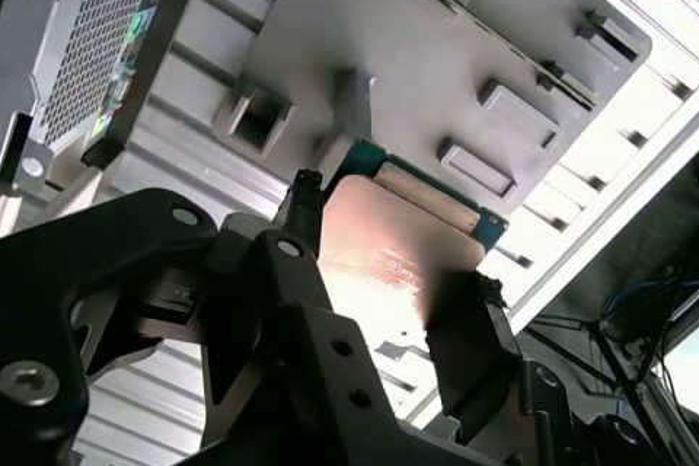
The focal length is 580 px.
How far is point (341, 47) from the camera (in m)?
0.368
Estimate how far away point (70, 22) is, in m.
0.229
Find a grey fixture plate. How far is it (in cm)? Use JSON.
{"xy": [345, 12], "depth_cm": 35.7}
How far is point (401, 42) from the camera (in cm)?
36.6
